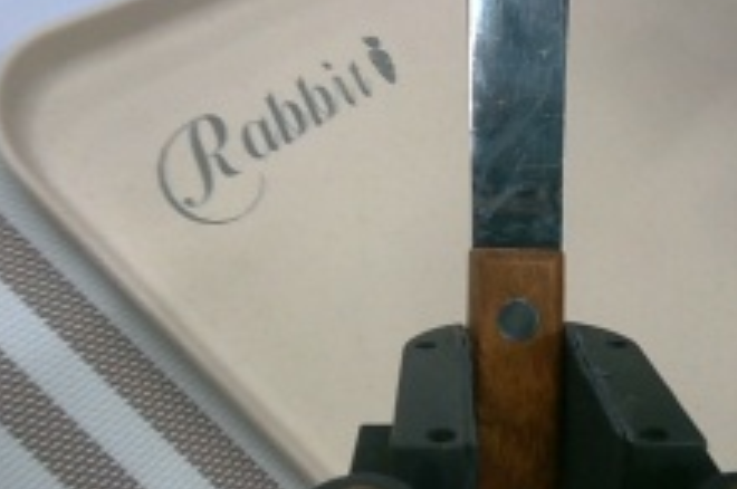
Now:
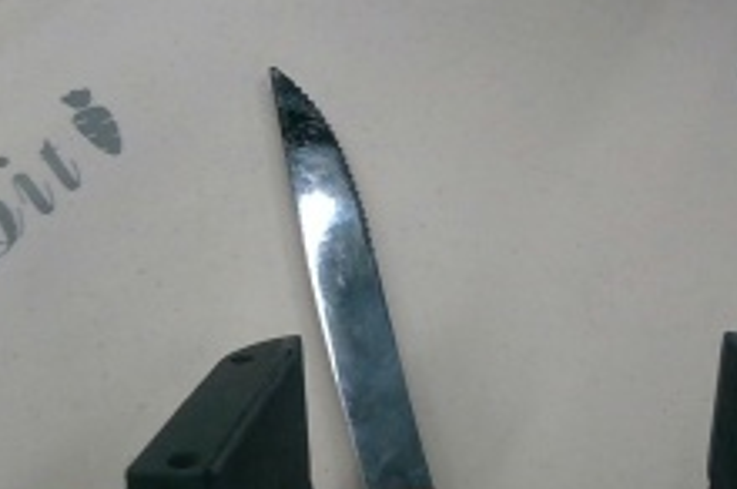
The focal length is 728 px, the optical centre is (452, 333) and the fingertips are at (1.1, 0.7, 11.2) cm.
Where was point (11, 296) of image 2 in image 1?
[329, 146]
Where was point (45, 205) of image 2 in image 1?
[350, 100]
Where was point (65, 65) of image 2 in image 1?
[365, 18]
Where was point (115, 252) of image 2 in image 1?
[388, 141]
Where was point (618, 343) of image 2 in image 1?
[663, 289]
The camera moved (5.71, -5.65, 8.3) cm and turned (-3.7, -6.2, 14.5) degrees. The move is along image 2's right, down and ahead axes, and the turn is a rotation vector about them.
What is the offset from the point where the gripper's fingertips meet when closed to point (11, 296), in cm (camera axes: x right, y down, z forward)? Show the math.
Same point in image 1: (329, 146)
Lens distortion: small
Corrected for the turn = (329, 146) rotated by (3.7, 6.2, -14.5) degrees = (358, 126)
Parallax in x = 358 - 11 = 347 px
Pixels from centre = 358 - 452 = -94 px
Depth = (focal length × move right - pixels from centre × move ahead) / parallax = (728 × 5.71 - (-94) × 8.3) / 347 = (4156.88 - (-780.2)) / 347 = 4937.08 / 347 = 14.2 cm
Right of the camera = (x - centre x) × depth / focal length = (11 - 452) × 14.2 / 728 = -8.6 cm
Down from the camera = (y - centre y) × depth / focal length = (296 - 333) × 14.2 / 728 = -0.7 cm
Offset = (right, down, depth) - fingertips = (-8.6, -0.7, 14.2) - (1.1, 0.7, 11.2) = (-9.7, -1.4, 3.0) cm
Would the fingertips close on that exact spot? no
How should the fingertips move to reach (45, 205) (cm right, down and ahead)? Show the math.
Same point in image 1: (350, 100)
Lens distortion: small
Corrected for the turn = (350, 100) rotated by (3.7, 6.2, -14.5) degrees = (366, 75)
Parallax in x = 366 - 45 = 321 px
Pixels from centre = 366 - 452 = -86 px
Depth = (focal length × move right - pixels from centre × move ahead) / parallax = (728 × 5.71 - (-86) × 8.3) / 321 = (4156.88 - (-713.8)) / 321 = 4870.68 / 321 = 15.2 cm
Right of the camera = (x - centre x) × depth / focal length = (45 - 452) × 15.2 / 728 = -8.5 cm
Down from the camera = (y - centre y) × depth / focal length = (205 - 333) × 15.2 / 728 = -2.7 cm
Offset = (right, down, depth) - fingertips = (-8.5, -2.7, 15.2) - (1.1, 0.7, 11.2) = (-9.6, -3.4, 4.0) cm
Would the fingertips close on that exact spot? no
